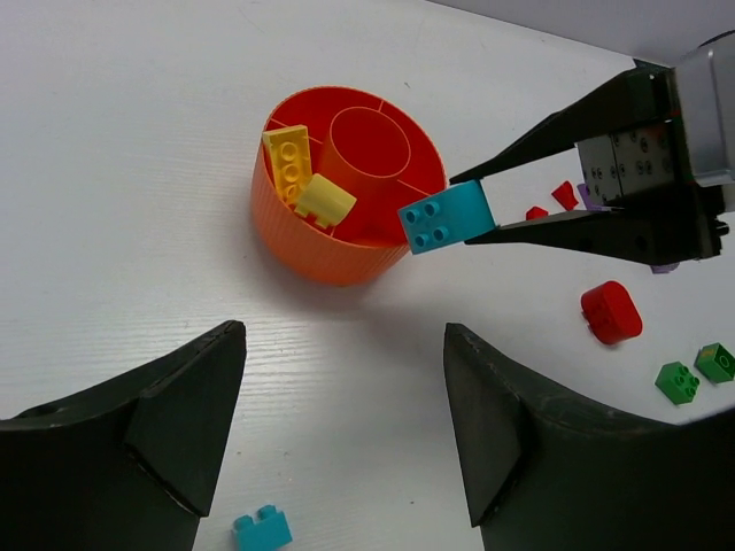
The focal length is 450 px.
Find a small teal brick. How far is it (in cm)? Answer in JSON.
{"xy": [455, 215], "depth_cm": 26.5}
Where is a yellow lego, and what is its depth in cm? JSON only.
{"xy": [323, 200], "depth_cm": 29.1}
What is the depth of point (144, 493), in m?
0.083
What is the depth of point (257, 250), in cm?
38.9
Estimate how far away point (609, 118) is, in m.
0.194
